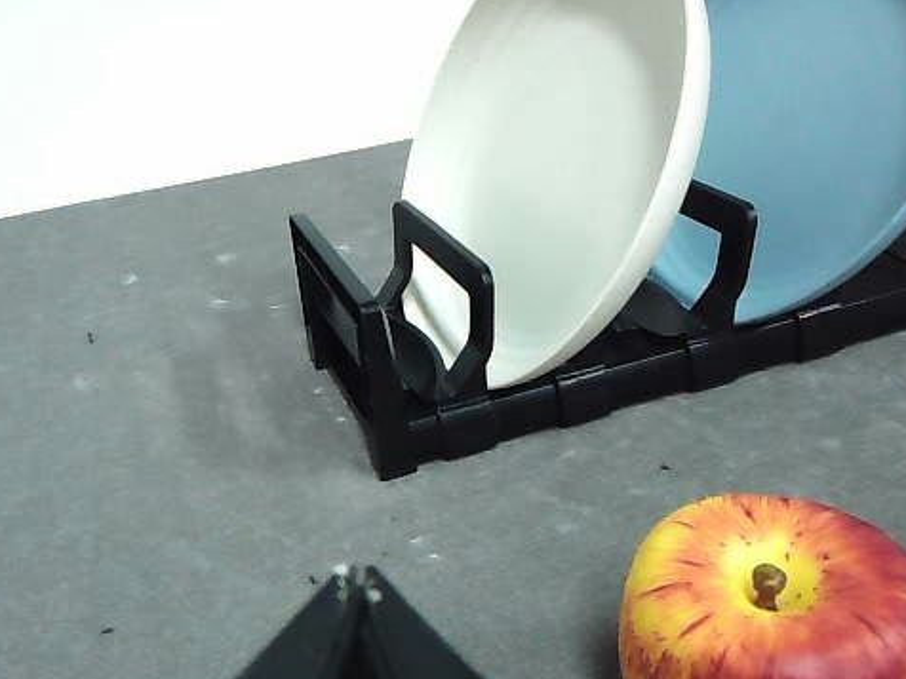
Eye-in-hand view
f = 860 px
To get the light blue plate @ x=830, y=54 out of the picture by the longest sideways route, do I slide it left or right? left
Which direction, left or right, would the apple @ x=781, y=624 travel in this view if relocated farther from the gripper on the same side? right
